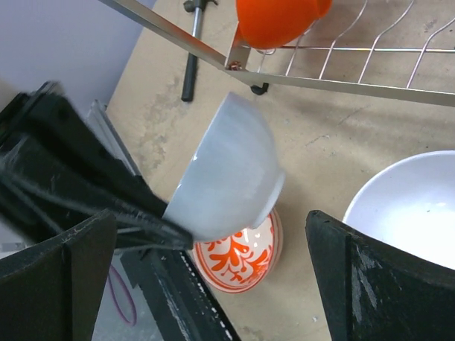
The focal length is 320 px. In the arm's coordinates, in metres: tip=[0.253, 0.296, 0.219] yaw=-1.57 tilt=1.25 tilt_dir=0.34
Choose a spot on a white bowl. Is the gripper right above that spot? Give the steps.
White bowl: pixel (223, 202)
Spot straight below the gripper: (375, 233)
Gap right in the image ≈ -0.032 m
Gap up in the image ≈ 0.015 m
Image right, in the arm's axes = (cos(yaw), sin(yaw)) = (cos(-1.57), sin(-1.57)) = (0.001, -1.000)
Image up, in the arm's axes = (-sin(yaw), cos(yaw)) = (1.000, 0.001)
Move = gap right × image right + gap up × image up = -0.032 × (0.001, -1.000) + 0.015 × (1.000, 0.001) = (0.015, 0.032) m
Goal = tip + move = (0.253, 0.296) + (0.015, 0.032) = (0.268, 0.328) m
Length of the move = √(0.015² + 0.032²) = 0.035 m
Lined up (within 0.02 m)? 0.035 ≥ 0.02, so no
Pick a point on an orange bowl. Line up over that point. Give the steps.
Orange bowl: pixel (235, 260)
Spot straight below the gripper: (375, 233)
Gap right in the image ≈ -0.148 m
Gap up in the image ≈ -0.024 m
Image right, in the arm's axes = (cos(yaw), sin(yaw)) = (cos(-1.57), sin(-1.57)) = (0.001, -1.000)
Image up, in the arm's axes = (-sin(yaw), cos(yaw)) = (1.000, 0.001)
Move = gap right × image right + gap up × image up = -0.148 × (0.001, -1.000) + (-0.024) × (1.000, 0.001) = (-0.024, 0.148) m
Goal = tip + move = (0.253, 0.296) + (-0.024, 0.148) = (0.229, 0.444) m
Length of the move = √((-0.024)² + 0.148²) = 0.150 m
Lined up before the move (within 0.02 m)? 0.150 ≥ 0.02, so no
